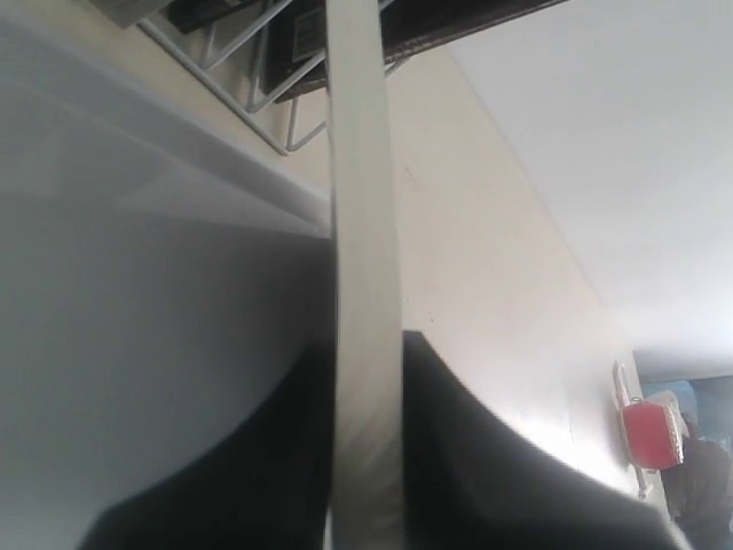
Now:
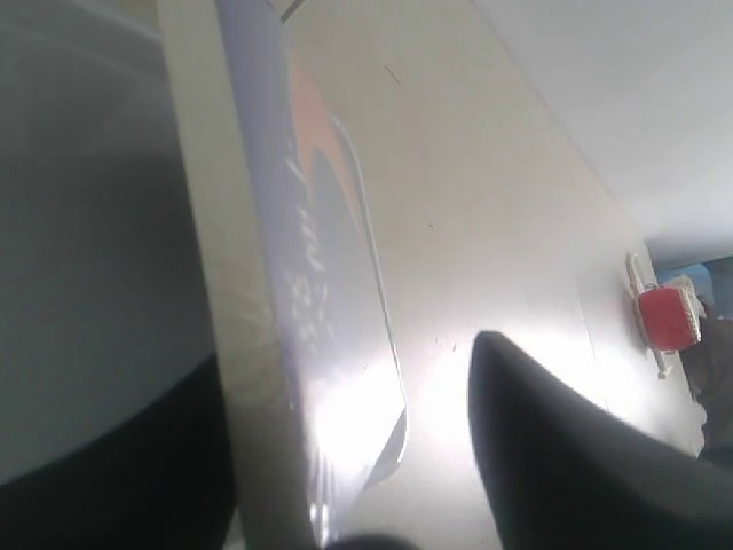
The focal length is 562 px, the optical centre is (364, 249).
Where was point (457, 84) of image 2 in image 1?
[466, 183]
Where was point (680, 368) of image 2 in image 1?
[661, 487]
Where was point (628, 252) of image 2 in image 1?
[615, 362]
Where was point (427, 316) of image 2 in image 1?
hidden
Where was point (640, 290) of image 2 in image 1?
[626, 402]
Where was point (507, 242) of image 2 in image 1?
[500, 338]
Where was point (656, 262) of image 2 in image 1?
[643, 375]
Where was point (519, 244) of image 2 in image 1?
[511, 341]
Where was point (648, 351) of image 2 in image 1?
[630, 466]
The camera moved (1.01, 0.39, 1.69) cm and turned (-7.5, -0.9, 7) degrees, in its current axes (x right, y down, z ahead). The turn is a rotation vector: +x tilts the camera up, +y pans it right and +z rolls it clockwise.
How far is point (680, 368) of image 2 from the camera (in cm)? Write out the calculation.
In image 1: (661, 487)
Lens distortion: small
Corrected for the turn = (661, 487) rotated by (7.5, 0.9, -7) degrees = (682, 370)
Parallax in x = 682 - 680 = 2 px, too small to triangulate
Depth ≈ 170.3 cm
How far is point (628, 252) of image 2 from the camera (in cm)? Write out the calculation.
In image 1: (615, 362)
Lens distortion: small
Corrected for the turn = (615, 362) rotated by (7.5, 0.9, -7) degrees = (629, 256)
Parallax in y = 256 - 252 = 4 px, too small to triangulate
Depth ≈ 142.5 cm
